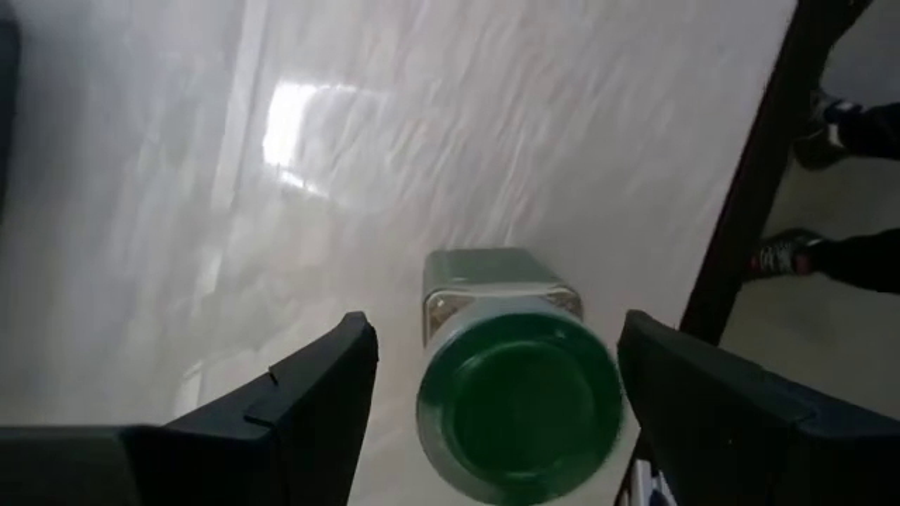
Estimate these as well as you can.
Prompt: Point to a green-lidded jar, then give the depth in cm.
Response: column 513, row 383, 9.3cm

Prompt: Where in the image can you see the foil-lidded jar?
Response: No foil-lidded jar in view.

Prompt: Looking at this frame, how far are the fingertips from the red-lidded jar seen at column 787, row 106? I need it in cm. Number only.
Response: Not in the image.

